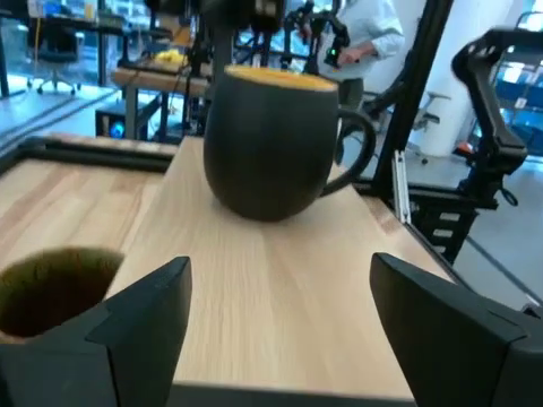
Input: Does pixel (427, 149) fall at a range of less than 7 m from the camera? Write 1 for yes and 0 for no.
Output: 1
Input: Does the dark mug at (269, 143) fall at a range of less than 0.11 m from the camera? Write 1 for yes and 0 for no.
Output: 0
Input: Does pixel (82, 93) fall at a range of less than 2 m from the camera? Write 1 for yes and 0 for no.
Output: 0
